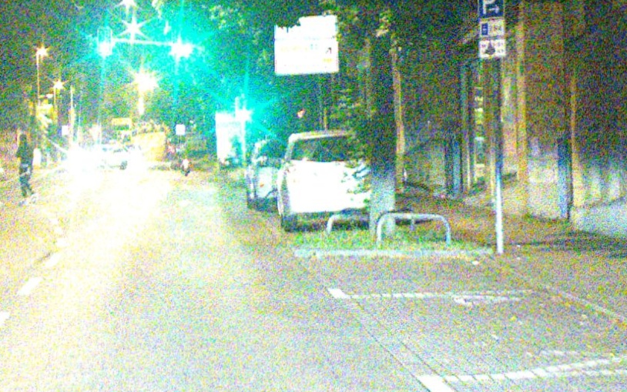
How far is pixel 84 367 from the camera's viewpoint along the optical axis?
17079 millimetres

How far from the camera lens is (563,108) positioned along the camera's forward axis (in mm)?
42769

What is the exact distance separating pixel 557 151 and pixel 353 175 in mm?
3320

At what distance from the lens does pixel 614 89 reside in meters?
36.0

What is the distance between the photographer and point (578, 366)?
17.0m

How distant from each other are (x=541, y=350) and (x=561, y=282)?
23.9 ft

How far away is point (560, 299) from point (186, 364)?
6.69m

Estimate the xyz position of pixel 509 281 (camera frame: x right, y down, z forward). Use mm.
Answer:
(1922, 832, 26010)

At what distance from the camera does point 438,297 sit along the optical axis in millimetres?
23959

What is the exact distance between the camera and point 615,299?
22.5 meters

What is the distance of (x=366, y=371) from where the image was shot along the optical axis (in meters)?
16.7

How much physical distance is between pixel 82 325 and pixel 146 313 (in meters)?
1.31

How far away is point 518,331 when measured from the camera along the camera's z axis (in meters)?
19.8

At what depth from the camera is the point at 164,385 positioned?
1587cm

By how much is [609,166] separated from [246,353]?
18.8m

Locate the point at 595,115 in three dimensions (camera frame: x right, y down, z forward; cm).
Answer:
(399, -113, 3756)

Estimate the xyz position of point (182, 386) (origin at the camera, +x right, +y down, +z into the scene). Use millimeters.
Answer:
(-788, 1129, 15776)

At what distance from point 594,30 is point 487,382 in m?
22.0
